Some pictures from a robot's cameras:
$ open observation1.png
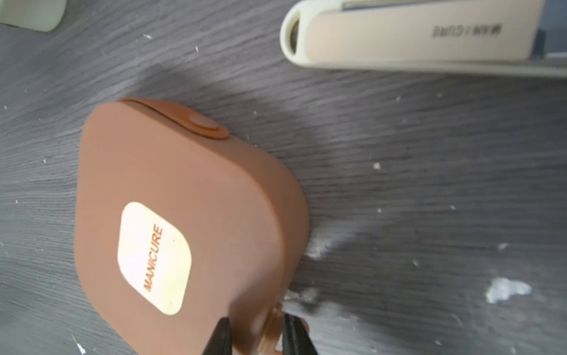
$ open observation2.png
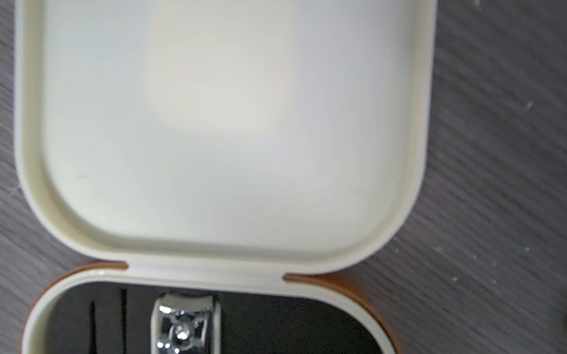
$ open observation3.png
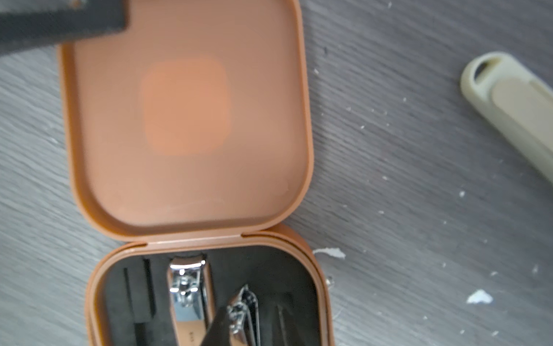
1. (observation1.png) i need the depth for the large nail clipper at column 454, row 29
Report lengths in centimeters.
Roughly 6.7 cm from the viewpoint.
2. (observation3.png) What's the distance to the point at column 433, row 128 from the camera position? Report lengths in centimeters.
The camera is 11.4 cm from the point at column 433, row 128.
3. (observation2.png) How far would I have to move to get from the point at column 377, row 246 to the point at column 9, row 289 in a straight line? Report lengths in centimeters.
It's about 11.9 cm.
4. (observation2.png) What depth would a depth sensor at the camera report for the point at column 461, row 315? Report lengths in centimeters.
About 9.7 cm from the camera.
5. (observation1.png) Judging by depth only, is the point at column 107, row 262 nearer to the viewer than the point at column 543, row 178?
No
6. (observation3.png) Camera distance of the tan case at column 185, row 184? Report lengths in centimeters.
Approximately 11.1 cm.
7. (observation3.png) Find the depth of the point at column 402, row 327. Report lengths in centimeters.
About 12.6 cm from the camera.
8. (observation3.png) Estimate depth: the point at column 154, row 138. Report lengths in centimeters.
Its depth is about 10.9 cm.
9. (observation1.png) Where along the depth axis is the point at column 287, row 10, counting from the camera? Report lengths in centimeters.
Its depth is about 9.4 cm.
